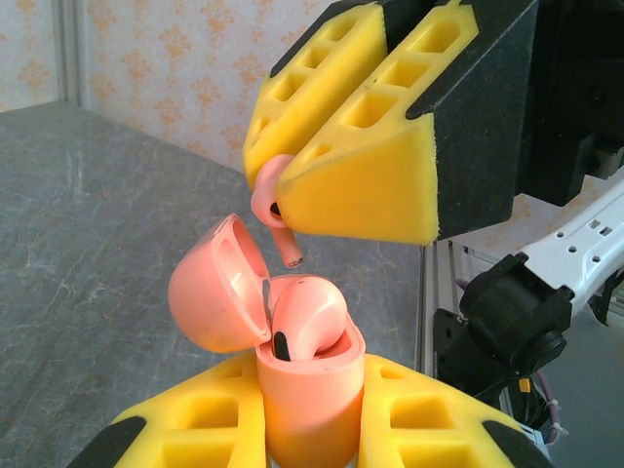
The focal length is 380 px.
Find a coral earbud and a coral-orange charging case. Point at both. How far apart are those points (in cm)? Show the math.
Coral earbud: at (310, 312), depth ≈ 7.3 cm
Coral-orange charging case: at (313, 395), depth ≈ 6.5 cm
Difference across the image ≈ 1.3 cm
Depth difference = 7.3 − 6.5 = 0.8 cm
Total distance = √(difference across the image² + depth difference²) = √(1.3² + 0.8²) = 1.5 cm
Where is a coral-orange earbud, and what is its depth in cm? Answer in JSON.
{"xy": [265, 209], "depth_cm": 9.7}
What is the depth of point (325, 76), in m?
0.106
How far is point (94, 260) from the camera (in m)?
0.410
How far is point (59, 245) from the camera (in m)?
0.413
